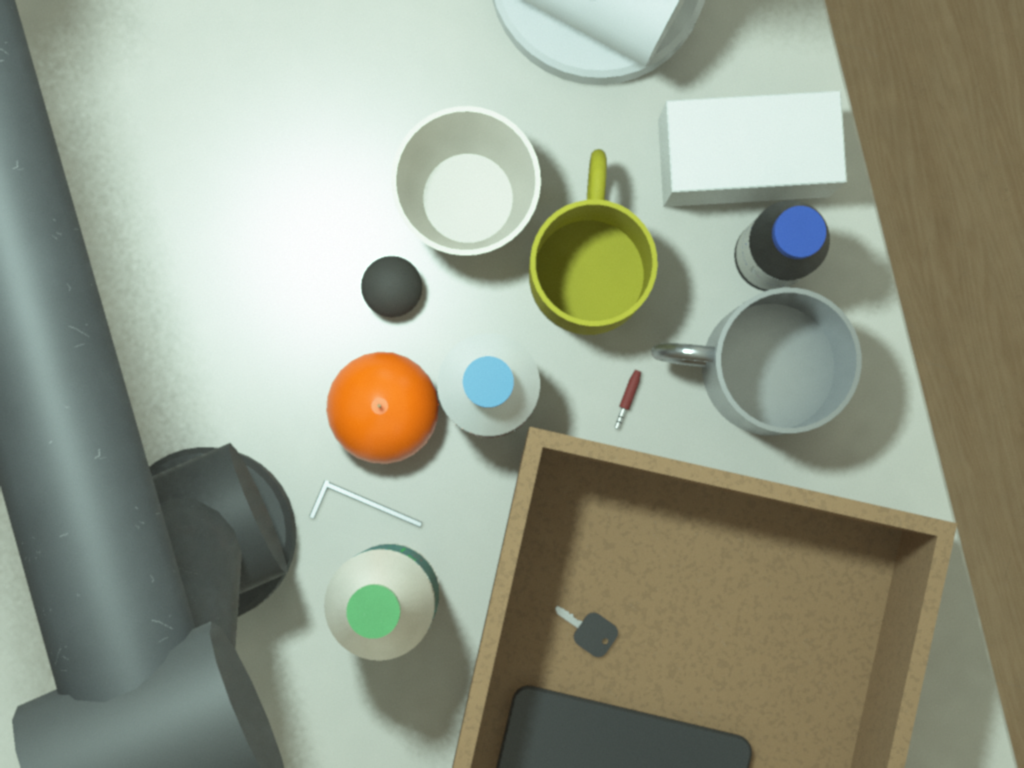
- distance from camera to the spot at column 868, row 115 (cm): 231
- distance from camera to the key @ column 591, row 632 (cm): 142
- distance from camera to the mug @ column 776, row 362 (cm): 143
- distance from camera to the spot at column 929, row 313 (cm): 230
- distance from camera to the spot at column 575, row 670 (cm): 142
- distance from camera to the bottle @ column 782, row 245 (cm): 129
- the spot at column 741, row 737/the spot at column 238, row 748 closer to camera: spot at column 238, row 748
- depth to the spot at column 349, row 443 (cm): 138
